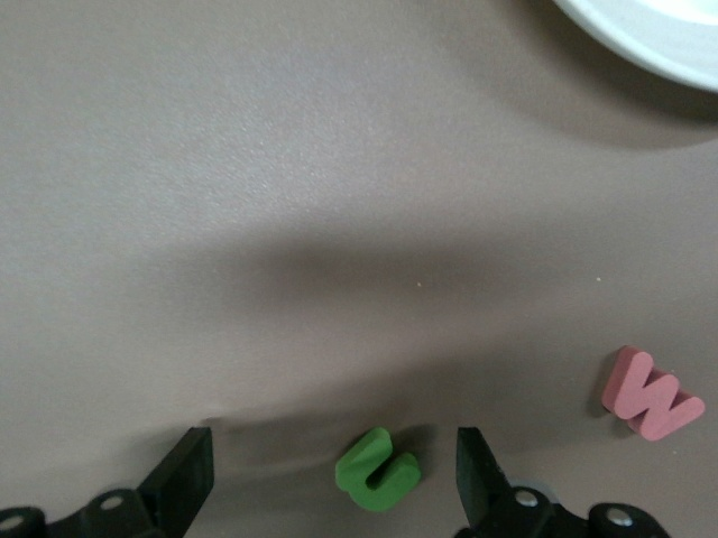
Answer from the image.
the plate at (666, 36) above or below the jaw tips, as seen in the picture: Above
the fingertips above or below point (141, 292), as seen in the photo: Below
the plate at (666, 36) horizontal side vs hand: Right
